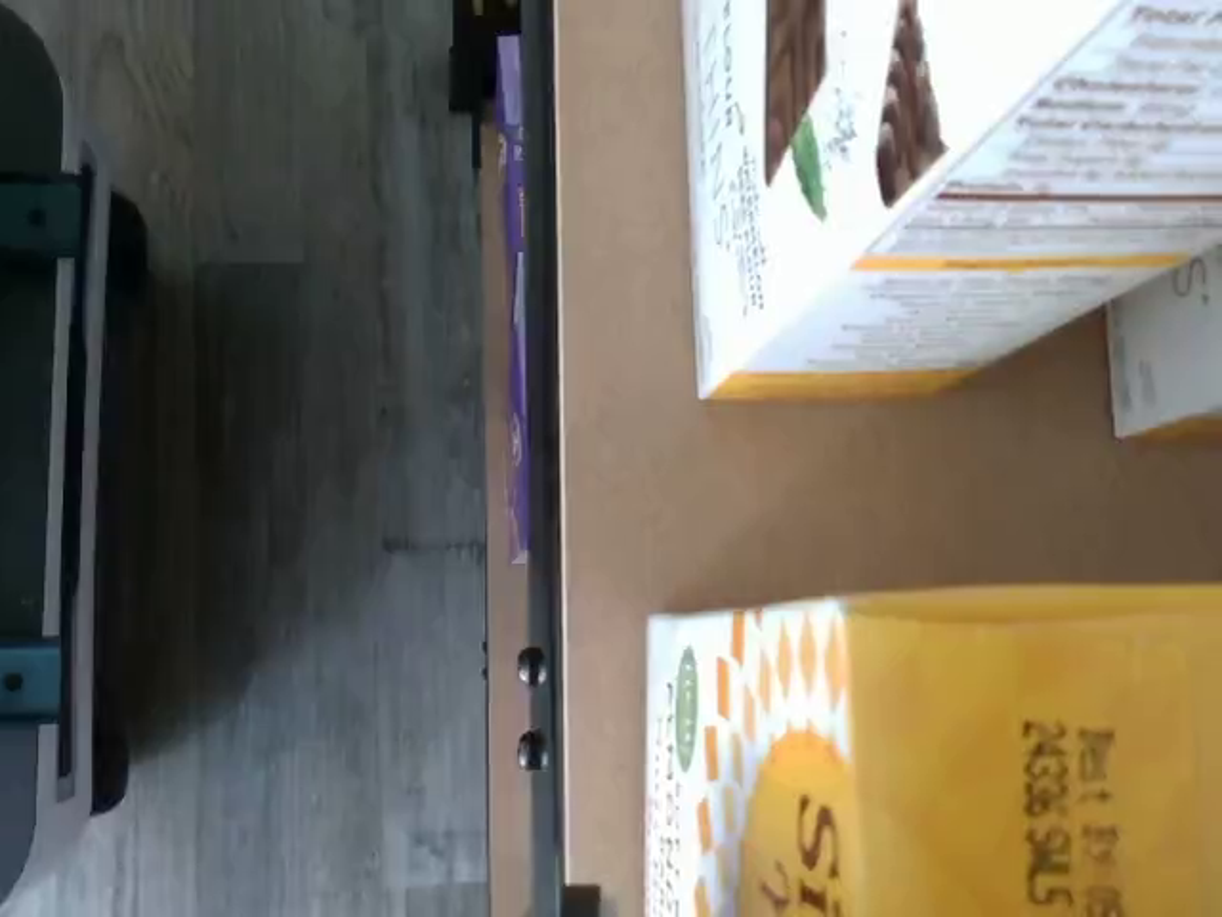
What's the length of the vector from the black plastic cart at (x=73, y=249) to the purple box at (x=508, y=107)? They're about 27.5 centimeters apart.
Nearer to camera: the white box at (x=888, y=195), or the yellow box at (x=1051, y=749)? The yellow box, it seems.
